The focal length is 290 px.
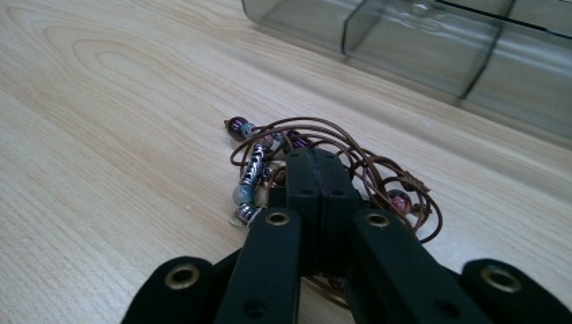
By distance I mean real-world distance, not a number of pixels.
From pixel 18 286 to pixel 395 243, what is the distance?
127mm

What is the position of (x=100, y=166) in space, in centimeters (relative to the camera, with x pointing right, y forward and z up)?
(-8.1, 12.8, -0.2)

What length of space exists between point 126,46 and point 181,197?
11.2cm

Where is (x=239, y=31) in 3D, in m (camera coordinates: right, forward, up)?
(-0.027, 0.174, 0.077)

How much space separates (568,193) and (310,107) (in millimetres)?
107

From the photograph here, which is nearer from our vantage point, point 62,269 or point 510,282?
point 510,282

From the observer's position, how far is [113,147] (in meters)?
0.133

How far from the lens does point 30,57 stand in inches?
6.77

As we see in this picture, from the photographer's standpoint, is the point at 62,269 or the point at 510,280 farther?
the point at 62,269

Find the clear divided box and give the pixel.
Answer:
(431,46)

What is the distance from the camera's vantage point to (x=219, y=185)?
120 millimetres

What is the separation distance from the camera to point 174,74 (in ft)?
0.515

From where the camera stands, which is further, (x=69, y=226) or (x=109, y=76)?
(x=109, y=76)

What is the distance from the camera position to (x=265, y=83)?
150 millimetres

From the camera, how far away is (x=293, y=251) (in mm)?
59

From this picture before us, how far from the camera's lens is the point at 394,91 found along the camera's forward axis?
0.143m

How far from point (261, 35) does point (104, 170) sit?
0.110m

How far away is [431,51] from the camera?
0.509ft
